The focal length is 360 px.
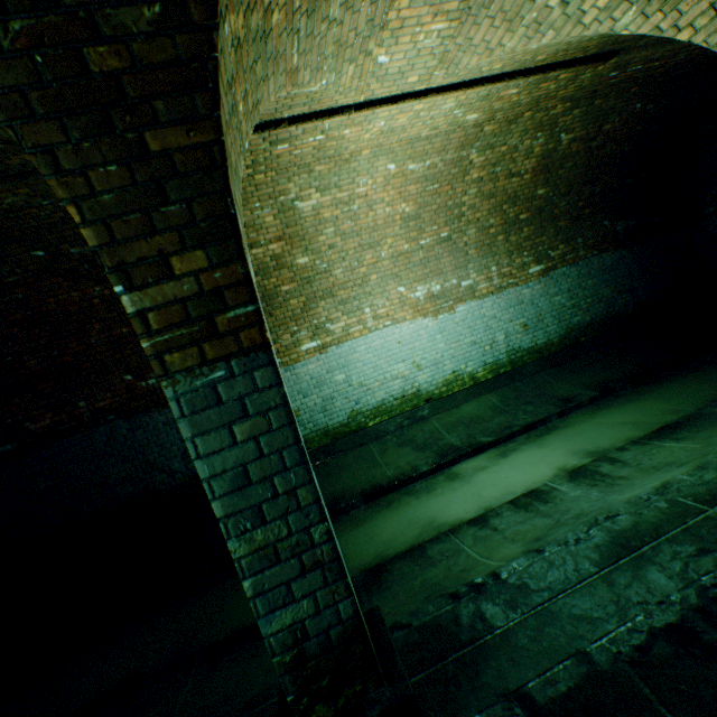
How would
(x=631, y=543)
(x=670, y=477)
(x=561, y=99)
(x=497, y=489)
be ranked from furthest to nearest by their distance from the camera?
(x=561, y=99)
(x=497, y=489)
(x=670, y=477)
(x=631, y=543)

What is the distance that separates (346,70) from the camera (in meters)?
3.45

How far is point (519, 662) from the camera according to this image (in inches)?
70.2

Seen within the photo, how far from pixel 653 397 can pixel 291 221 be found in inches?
245

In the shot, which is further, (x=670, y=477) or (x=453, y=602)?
(x=670, y=477)

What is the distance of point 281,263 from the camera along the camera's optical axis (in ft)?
20.0

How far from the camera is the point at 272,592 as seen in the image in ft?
5.11

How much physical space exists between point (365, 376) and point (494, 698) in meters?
5.29

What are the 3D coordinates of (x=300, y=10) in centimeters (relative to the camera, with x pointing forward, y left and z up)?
(234, 38, 227)

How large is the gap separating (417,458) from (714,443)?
3552 millimetres

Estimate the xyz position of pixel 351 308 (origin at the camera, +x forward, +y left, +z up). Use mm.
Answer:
(6699, 136, 932)

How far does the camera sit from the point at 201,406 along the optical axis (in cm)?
151

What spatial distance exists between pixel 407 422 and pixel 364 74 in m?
5.27

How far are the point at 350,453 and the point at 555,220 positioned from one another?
6.39 metres

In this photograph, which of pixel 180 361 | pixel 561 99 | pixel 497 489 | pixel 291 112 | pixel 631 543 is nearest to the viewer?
pixel 180 361

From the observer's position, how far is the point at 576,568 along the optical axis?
223 cm

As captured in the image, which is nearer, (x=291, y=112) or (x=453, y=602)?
(x=453, y=602)

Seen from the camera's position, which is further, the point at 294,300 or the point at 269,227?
the point at 294,300

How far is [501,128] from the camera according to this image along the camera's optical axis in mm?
5773

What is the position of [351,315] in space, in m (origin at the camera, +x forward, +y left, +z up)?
(6.71, 0.14, 0.81)

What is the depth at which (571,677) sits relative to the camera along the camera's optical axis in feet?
5.38

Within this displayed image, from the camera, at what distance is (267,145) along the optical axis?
4.11 meters

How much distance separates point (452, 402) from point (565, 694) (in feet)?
18.2
